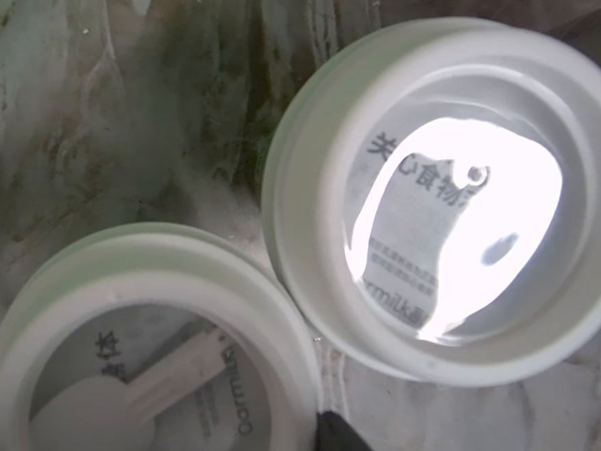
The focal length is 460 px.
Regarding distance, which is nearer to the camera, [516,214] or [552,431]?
[516,214]

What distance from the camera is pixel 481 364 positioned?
109 mm

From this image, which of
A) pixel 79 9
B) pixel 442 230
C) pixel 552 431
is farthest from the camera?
pixel 552 431

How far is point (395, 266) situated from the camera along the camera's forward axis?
10.7 centimetres

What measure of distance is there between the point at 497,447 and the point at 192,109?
0.538 feet

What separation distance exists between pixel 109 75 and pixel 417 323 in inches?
4.42

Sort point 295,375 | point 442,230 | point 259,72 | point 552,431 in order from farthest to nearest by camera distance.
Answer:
point 552,431 → point 259,72 → point 442,230 → point 295,375

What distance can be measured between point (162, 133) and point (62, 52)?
0.143ft

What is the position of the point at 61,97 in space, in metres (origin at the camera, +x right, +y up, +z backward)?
(-0.079, 0.040, -0.138)

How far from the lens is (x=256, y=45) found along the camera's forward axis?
15.8cm

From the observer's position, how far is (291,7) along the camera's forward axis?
0.160 metres

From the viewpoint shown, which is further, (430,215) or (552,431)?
(552,431)

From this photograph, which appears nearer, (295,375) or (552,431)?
(295,375)

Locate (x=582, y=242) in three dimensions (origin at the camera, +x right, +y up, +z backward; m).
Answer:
(0.052, -0.002, -0.114)

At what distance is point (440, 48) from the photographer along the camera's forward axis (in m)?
0.096

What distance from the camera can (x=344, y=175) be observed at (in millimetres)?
94

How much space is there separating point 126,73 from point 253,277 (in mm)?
93

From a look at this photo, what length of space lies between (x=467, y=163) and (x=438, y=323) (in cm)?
3.1

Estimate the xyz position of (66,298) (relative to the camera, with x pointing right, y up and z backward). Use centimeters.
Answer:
(-4.0, -1.2, -7.4)

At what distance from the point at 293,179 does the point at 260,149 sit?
0.231 ft

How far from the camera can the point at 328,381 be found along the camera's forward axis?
0.613 ft

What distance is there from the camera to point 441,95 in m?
0.101

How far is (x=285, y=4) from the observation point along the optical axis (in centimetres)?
15.9
